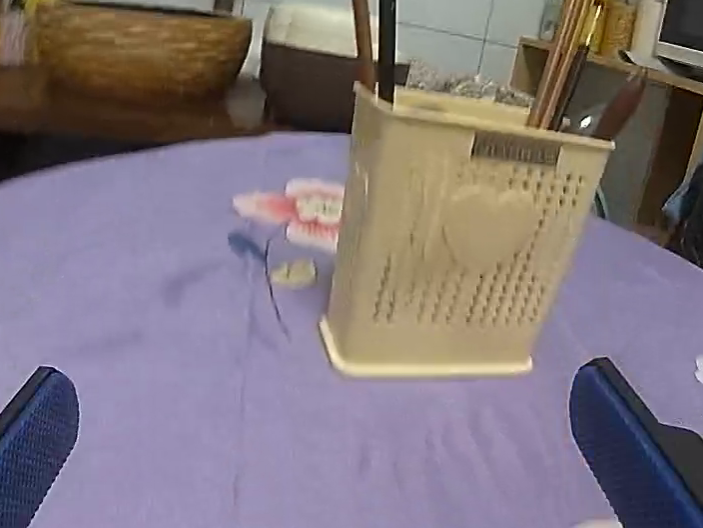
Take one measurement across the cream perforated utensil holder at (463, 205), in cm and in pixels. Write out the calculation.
Physical size ≈ 16.7 cm
Opposite edges: (445, 375), (486, 102)
Size in the image = √((486 - 445)² + (375 - 102)²) = 276 px
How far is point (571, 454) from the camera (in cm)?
29.0
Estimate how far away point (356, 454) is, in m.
0.274
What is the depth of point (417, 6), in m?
1.371
